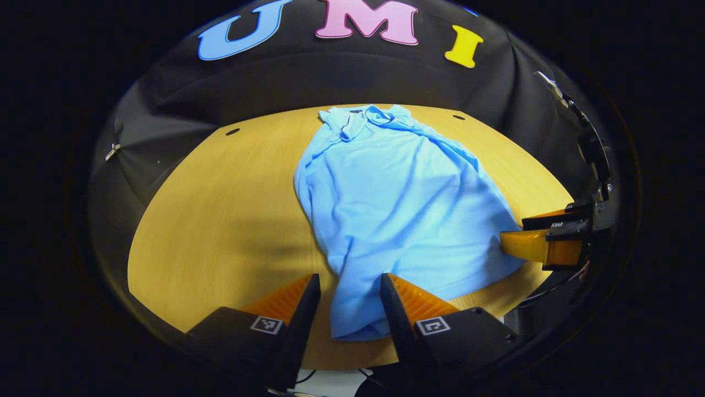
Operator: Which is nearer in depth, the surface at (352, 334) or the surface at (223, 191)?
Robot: surface at (352, 334)
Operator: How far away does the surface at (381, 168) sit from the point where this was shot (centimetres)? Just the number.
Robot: 26.2
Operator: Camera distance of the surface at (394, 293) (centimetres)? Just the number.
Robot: 10.3
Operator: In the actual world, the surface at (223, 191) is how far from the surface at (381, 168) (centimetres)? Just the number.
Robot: 25.6
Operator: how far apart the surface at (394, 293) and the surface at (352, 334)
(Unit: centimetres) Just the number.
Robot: 5.6
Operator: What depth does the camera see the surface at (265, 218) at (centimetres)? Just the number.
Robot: 19.3
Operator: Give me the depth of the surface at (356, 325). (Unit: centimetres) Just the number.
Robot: 10.5
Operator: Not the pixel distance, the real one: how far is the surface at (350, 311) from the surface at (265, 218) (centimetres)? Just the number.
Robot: 14.9
